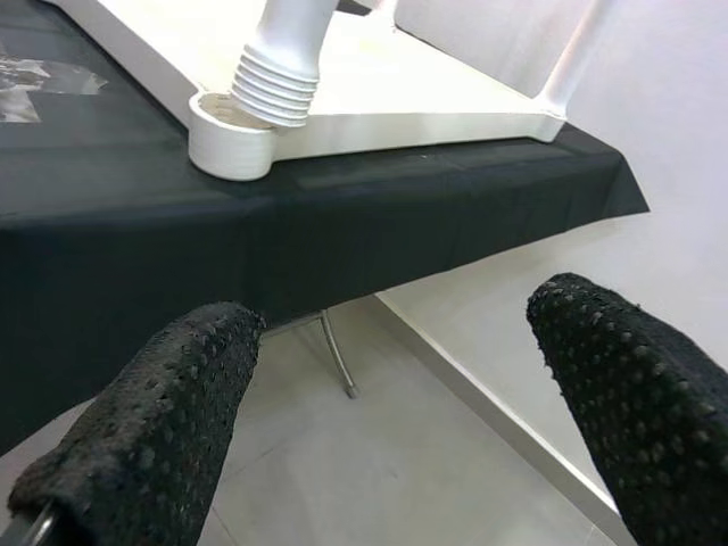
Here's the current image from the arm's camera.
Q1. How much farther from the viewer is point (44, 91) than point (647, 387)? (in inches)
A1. ~9.1 inches

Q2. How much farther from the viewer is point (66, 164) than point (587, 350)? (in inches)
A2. ~6.3 inches

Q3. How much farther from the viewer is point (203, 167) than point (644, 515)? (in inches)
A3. ~7.7 inches

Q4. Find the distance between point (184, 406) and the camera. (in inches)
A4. ~2.6 inches

